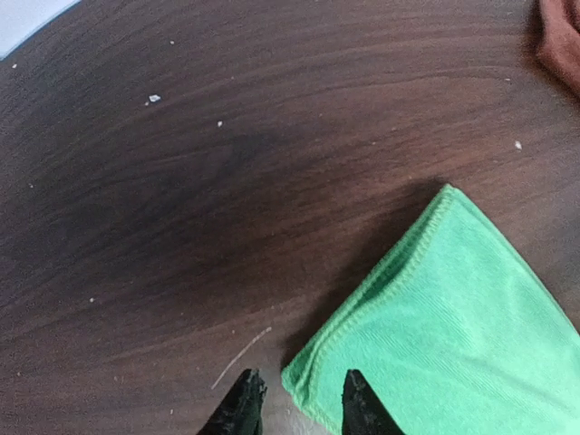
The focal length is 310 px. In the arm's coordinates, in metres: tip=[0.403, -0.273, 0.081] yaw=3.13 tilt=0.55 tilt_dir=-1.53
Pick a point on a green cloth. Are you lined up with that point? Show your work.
Green cloth: at (464, 344)
Going straight down, the gripper lands at: (304, 336)
Offset right in the picture: about 0.096 m
Offset up in the picture: about -0.010 m
Picture right, in the arm's axes = (cos(yaw), sin(yaw)) = (cos(3.13), sin(3.13)) = (-1.000, 0.012)
Picture up, in the arm's axes = (-sin(yaw), cos(yaw)) = (-0.012, -1.000)
Move = offset right * picture right + offset up * picture up = 0.096 * (-1.000, 0.012) + (-0.010) * (-0.012, -1.000) = (-0.096, 0.011) m
Goal = tip + move = (0.403, -0.273) + (-0.096, 0.011) = (0.307, -0.262) m
Length of the move = sqrt((-0.096)^2 + 0.011^2) = 0.097 m
Lined up (within 0.02 m)? 0.097 >= 0.02, so no
